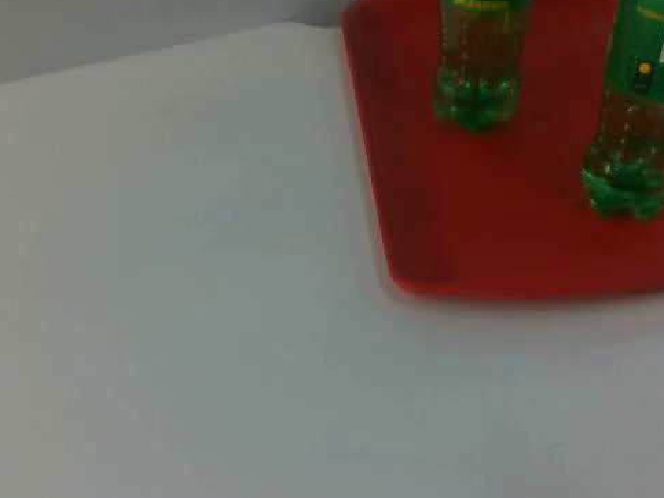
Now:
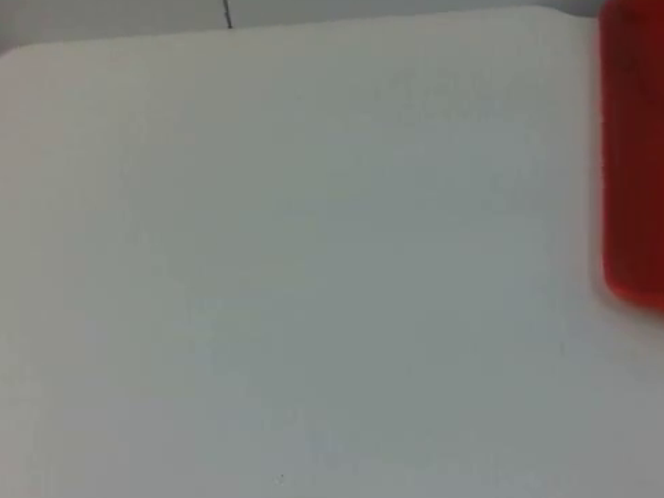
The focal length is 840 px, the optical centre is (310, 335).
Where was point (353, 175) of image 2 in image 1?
[133, 217]
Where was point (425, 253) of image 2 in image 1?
[219, 284]
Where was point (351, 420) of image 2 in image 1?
[174, 469]
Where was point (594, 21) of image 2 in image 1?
[338, 30]
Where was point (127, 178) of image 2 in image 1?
out of view
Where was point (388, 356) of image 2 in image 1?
[200, 396]
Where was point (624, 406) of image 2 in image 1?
[431, 395]
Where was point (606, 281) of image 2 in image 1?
[393, 278]
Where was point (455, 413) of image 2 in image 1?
[276, 438]
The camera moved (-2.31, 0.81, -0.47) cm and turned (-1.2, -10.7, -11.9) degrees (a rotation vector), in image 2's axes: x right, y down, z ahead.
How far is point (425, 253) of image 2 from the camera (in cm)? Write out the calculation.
Same point in image 1: (219, 284)
Lens distortion: small
Without the rotation = (219, 284) rotated by (1.2, 10.7, 11.9) degrees = (390, 265)
Parallax in x = 390 - 425 = -35 px
Pixels from centre = 390 - 310 = 80 px
Depth = (focal length · move right - pixels from centre · move ahead) / parallax = (840 · (-2.31) - 80 · (-0.47)) / (-35) = (-1940.4 - (-37.6)) / (-35) = -1902.8 / (-35) = 54.4 cm
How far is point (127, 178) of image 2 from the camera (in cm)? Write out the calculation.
Same point in image 1: out of view, so can't triangulate
Estimated depth ≈ 62.3 cm
